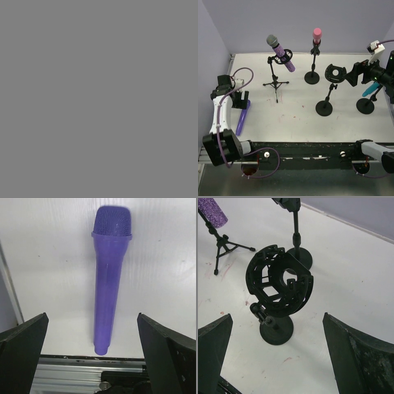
The estimated distance from the surface at (358,287) to the empty shock-mount stand at (279,285) is 379 mm.
Of the surface at (201,284) and the empty shock-mount stand at (279,285), the one in front from the camera's view is the empty shock-mount stand at (279,285).
The z-distance from the camera to the surface at (378,206) is 556 mm.
The camera is separated from the surface at (228,211) by 687 mm.
From the viewpoint of this photo, the surface at (214,314) is 540 mm away.
